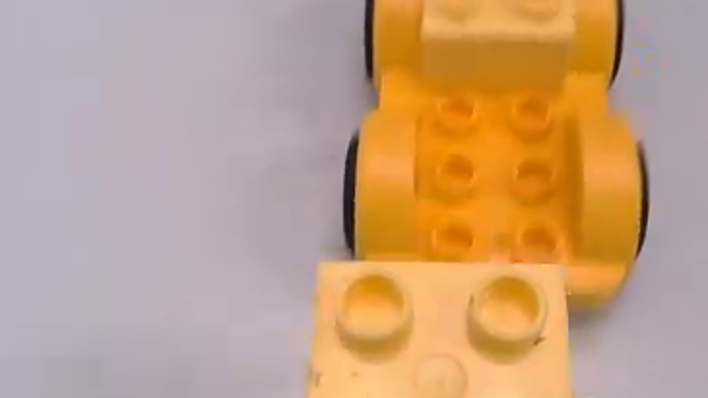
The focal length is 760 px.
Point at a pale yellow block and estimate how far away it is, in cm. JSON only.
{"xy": [501, 0], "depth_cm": 16.4}
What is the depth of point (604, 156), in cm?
15.1
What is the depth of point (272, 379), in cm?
16.2
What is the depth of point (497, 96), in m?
0.169
